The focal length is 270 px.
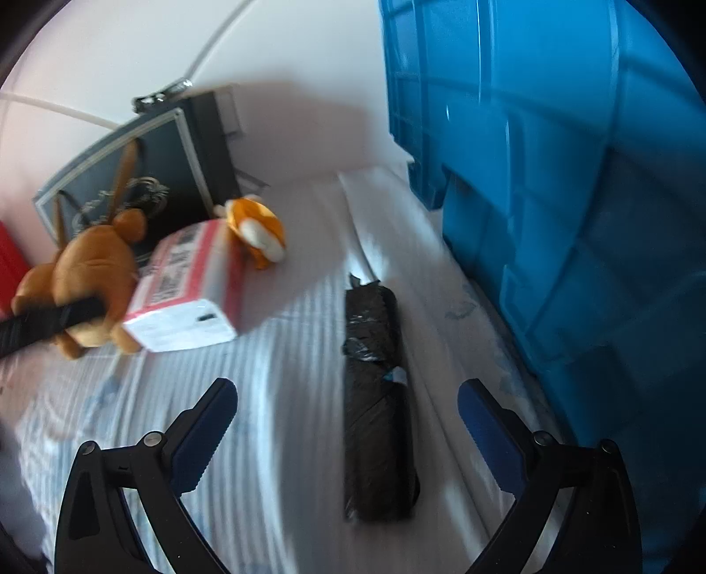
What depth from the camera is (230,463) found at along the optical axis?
127mm

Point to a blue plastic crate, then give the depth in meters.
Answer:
(551, 198), 0.069 meters

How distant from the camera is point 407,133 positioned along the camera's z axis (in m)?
0.16

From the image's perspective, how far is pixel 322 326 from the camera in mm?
187

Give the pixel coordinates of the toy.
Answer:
[92, 273]

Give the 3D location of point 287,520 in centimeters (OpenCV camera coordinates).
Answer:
(-3.2, 11.5, 10.5)

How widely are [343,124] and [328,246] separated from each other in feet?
0.75

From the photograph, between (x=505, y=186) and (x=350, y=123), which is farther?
(x=350, y=123)

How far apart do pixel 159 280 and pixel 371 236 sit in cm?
18.6

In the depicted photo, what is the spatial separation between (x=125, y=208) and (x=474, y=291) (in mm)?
355

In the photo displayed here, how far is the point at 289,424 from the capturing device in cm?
14.3

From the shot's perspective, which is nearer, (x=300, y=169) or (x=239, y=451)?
(x=239, y=451)

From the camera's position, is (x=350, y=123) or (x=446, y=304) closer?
(x=446, y=304)

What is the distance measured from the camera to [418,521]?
100 mm

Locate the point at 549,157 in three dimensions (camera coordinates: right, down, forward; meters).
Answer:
(0.065, -0.046, 0.061)

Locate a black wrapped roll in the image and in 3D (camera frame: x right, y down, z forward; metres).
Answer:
[375, 397], at (0.013, 0.048, 0.129)

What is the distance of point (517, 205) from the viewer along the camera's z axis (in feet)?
0.29

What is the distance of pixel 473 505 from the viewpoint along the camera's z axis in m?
0.10

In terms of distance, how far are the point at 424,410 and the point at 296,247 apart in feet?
0.59

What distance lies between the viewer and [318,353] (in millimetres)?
172

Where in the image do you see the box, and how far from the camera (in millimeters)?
(189, 287), 159 millimeters
